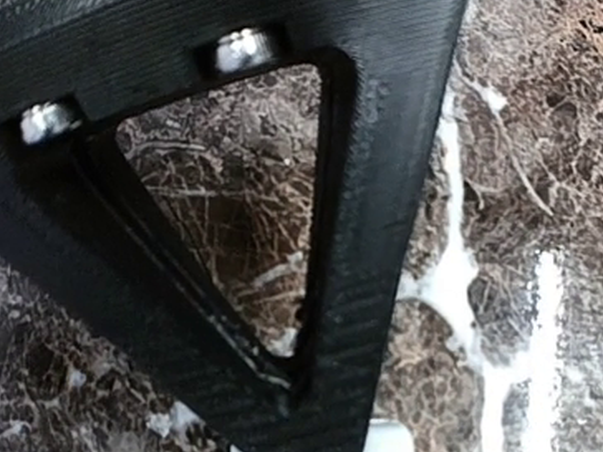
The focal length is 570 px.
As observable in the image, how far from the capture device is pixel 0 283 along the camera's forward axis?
0.458ft

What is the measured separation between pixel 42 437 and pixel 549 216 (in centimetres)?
14.0

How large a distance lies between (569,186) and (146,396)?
0.397ft

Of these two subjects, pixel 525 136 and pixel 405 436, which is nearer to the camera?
pixel 405 436

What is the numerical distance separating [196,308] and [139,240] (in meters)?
0.012

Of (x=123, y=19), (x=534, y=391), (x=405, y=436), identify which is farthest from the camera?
(x=534, y=391)

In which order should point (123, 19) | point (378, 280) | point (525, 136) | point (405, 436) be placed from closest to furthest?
point (123, 19) → point (378, 280) → point (405, 436) → point (525, 136)

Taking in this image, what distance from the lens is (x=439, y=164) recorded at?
14.6cm

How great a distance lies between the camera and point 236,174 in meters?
0.148

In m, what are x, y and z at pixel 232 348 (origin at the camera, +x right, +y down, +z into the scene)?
(-0.010, 0.017, 0.077)

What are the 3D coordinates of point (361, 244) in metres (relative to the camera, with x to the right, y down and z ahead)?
(0.007, 0.002, 0.065)

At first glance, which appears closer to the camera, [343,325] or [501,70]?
[343,325]

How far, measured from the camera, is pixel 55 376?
0.129m

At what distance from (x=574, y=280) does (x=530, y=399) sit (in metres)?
0.033

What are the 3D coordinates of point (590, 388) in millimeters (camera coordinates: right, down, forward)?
(70, 38, 120)

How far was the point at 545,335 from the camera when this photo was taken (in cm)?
12.6

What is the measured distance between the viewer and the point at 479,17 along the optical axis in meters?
0.166

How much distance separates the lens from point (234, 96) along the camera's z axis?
0.157 m

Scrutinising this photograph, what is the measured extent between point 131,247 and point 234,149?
8.4 centimetres

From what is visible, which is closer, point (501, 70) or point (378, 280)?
point (378, 280)

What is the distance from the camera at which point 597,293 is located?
130 mm

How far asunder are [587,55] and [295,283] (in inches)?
4.58

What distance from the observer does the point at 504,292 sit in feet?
0.430
